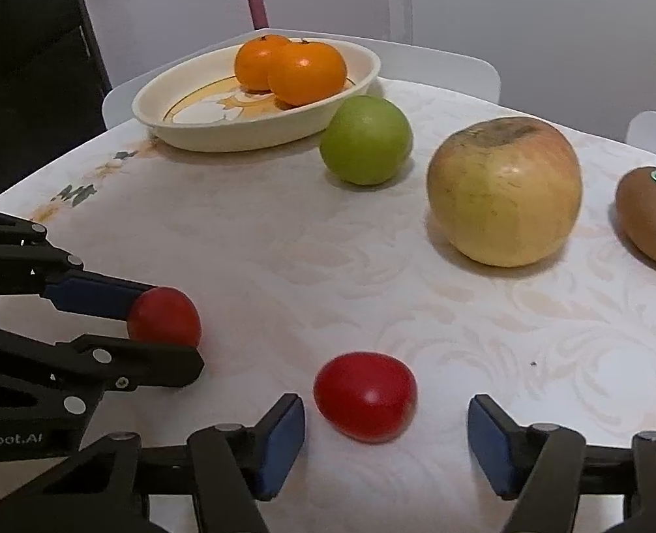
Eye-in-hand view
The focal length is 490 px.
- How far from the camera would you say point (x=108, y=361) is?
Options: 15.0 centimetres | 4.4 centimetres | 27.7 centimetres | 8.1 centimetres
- 15.0 centimetres
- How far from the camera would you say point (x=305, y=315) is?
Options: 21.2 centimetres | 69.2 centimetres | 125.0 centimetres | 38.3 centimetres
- 21.2 centimetres
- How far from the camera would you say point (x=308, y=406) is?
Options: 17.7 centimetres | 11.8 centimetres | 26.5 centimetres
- 17.7 centimetres
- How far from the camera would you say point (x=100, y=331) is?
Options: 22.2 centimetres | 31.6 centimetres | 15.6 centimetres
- 22.2 centimetres
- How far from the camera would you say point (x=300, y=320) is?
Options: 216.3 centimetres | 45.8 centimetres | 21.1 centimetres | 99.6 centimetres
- 21.1 centimetres
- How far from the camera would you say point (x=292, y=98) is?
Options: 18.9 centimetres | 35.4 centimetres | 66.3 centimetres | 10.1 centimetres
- 35.4 centimetres
